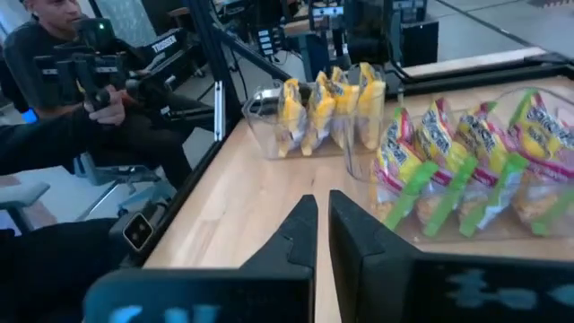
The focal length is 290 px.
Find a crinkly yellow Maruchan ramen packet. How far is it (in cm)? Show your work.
Position in the image: (343, 92)
Opposite edges: (332, 137), (346, 76)
Size in the image = √((346 - 332)² + (137 - 76)²) = 63 px
Real size ≈ 11.5 cm
Distance = focal length × real size / size in the image = 290 × 11.5 / 63 = 52.9 cm
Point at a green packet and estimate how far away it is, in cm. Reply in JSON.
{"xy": [485, 211], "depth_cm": 30.9}
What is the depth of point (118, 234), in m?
0.395
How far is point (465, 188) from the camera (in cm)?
30.0
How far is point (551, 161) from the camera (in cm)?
29.1
